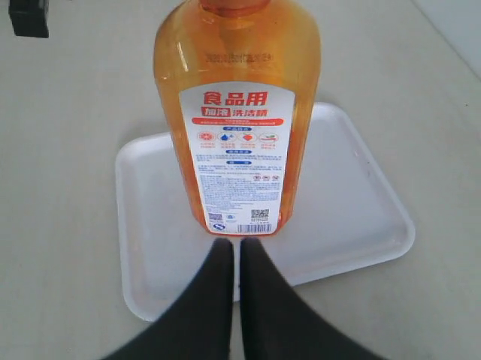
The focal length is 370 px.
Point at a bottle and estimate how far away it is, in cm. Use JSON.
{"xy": [237, 61], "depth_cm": 18.0}
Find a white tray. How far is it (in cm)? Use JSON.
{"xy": [349, 224], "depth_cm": 35.4}
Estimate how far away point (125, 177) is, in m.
0.39
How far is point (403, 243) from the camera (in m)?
0.34
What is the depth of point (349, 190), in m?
0.38
